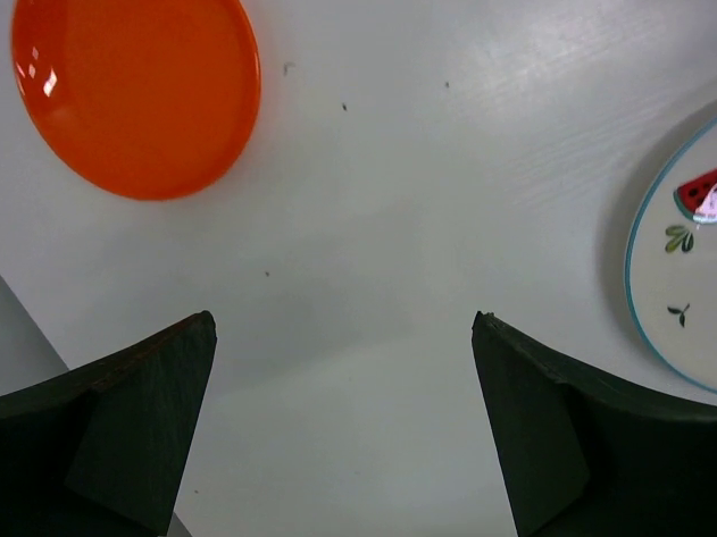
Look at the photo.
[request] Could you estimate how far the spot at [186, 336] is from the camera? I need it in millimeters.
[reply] 126 mm
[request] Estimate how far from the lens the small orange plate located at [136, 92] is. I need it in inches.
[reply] 10.8 in
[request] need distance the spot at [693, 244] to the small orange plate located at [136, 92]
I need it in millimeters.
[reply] 361 mm
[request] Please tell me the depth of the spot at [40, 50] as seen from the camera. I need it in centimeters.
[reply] 26.7 cm
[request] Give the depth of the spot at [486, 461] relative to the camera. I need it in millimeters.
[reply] 346 mm
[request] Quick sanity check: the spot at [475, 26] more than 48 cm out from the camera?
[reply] No
